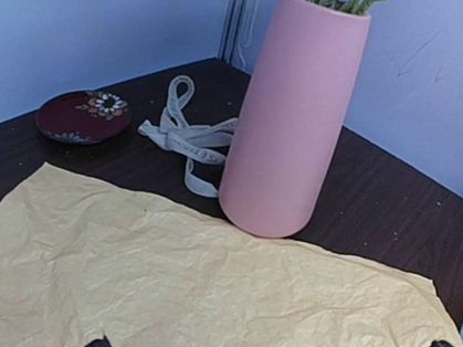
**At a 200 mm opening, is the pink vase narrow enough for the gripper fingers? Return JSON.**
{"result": true}

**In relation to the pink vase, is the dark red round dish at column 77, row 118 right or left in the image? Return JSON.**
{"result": "left"}

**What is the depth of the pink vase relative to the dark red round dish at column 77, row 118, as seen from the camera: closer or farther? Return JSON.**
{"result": "closer"}

